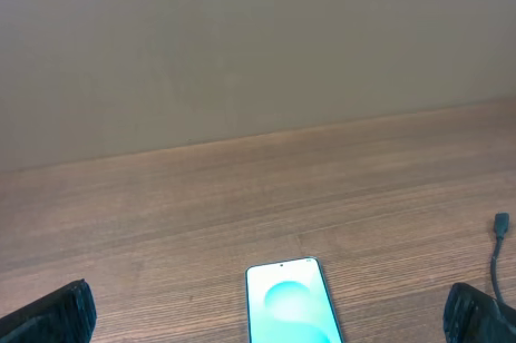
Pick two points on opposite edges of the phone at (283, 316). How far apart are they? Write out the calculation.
Real span ≈ 6.9 cm
Edge pixels: (249, 319), (335, 314)
Apparent span = √((335 - 249)² + (319 - 314)²) = 86 px
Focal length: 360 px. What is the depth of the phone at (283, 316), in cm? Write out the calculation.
Distance from the camera = focal length · real span / apparent span = 360 · 6.9 / 86 = 28.9 cm
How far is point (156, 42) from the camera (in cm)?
53.4
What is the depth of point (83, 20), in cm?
50.4
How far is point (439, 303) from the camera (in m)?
0.295
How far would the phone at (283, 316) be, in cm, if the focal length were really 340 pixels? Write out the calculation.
Distance from the camera = focal length · real span / apparent span = 340 · 6.9 / 86 = 27.3 cm
